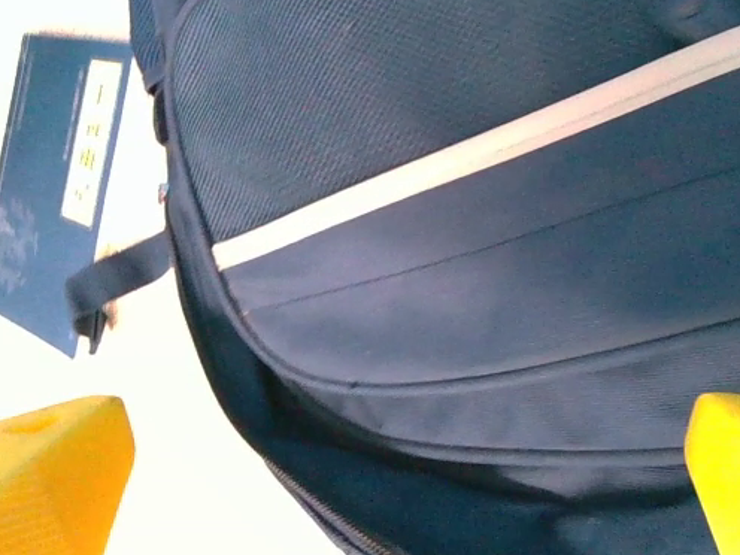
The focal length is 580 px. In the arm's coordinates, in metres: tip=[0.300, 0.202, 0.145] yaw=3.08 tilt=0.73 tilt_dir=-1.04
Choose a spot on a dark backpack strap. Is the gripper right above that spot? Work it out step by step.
Dark backpack strap: at (120, 275)
Spot straight below the gripper: (524, 362)
Offset right in the picture ~ -0.232 m
Offset up in the picture ~ 0.025 m
Picture right, in the arm's axes = (cos(yaw), sin(yaw)) = (cos(3.08), sin(3.08)) = (-0.998, 0.062)
Picture up, in the arm's axes = (-sin(yaw), cos(yaw)) = (-0.062, -0.998)
Move = offset right * picture right + offset up * picture up = -0.232 * (-0.998, 0.062) + 0.025 * (-0.062, -0.998) = (0.230, -0.039) m
Goal = tip + move = (0.300, 0.202) + (0.230, -0.039) = (0.530, 0.163) m
Distance to move = sqrt(0.230**2 + (-0.039)**2) = 0.233 m
Lined up (within 0.02 m)? 0.233 >= 0.02, so no
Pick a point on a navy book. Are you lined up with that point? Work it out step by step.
Navy book: at (70, 78)
Spot straight below the gripper: (524, 362)
Offset right in the picture ~ -0.306 m
Offset up in the picture ~ 0.150 m
Picture right, in the arm's axes = (cos(yaw), sin(yaw)) = (cos(3.08), sin(3.08)) = (-0.998, 0.062)
Picture up, in the arm's axes = (-sin(yaw), cos(yaw)) = (-0.062, -0.998)
Move = offset right * picture right + offset up * picture up = -0.306 * (-0.998, 0.062) + 0.150 * (-0.062, -0.998) = (0.296, -0.169) m
Goal = tip + move = (0.300, 0.202) + (0.296, -0.169) = (0.596, 0.033) m
Distance to move = sqrt(0.296**2 + (-0.169)**2) = 0.341 m
Lined up (within 0.02 m)? 0.341 >= 0.02, so no
